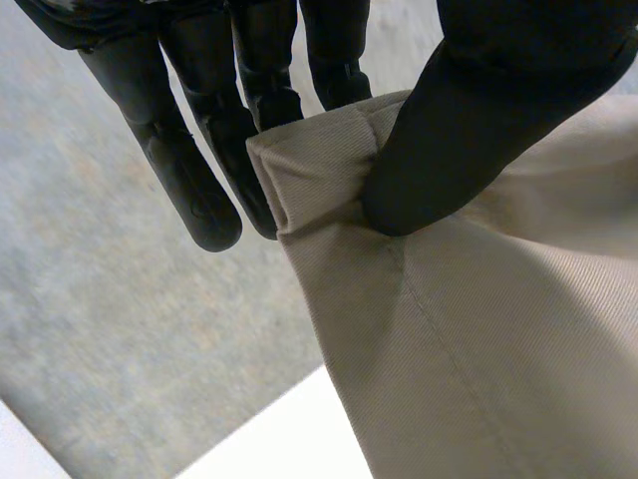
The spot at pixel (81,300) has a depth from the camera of 550 mm.
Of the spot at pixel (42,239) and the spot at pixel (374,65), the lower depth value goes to the spot at pixel (42,239).
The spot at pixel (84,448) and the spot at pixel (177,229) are 345 mm apart.
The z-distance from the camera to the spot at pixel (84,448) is 561 mm.
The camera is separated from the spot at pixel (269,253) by 610 mm.
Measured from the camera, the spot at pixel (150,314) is 573 mm away.
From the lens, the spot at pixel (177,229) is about 575 mm away.
